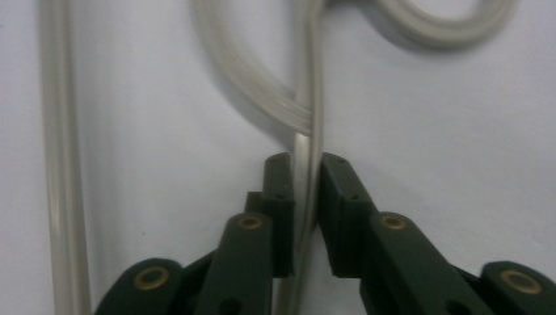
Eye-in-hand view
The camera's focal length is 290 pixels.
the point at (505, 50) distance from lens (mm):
121
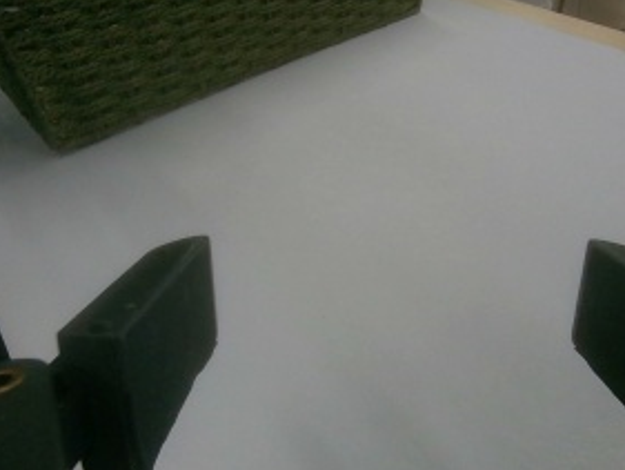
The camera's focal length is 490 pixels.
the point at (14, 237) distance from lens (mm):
293
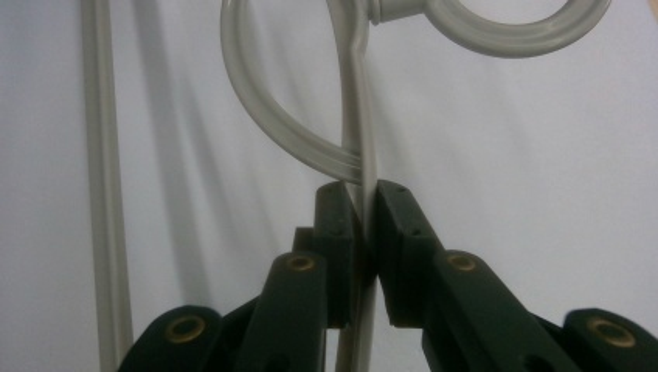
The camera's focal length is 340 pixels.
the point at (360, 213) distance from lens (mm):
90
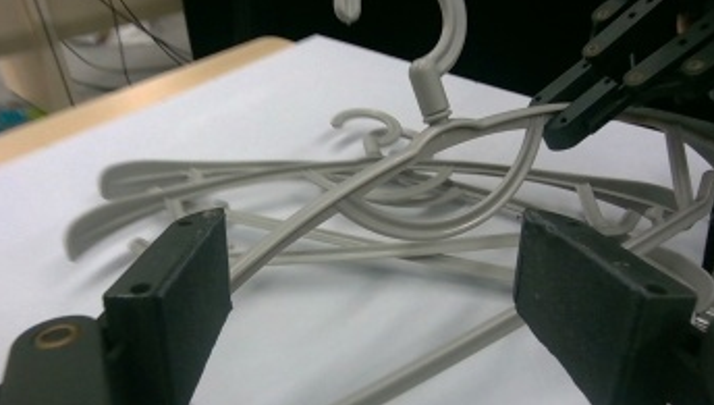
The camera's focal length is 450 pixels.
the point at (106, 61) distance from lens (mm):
1898
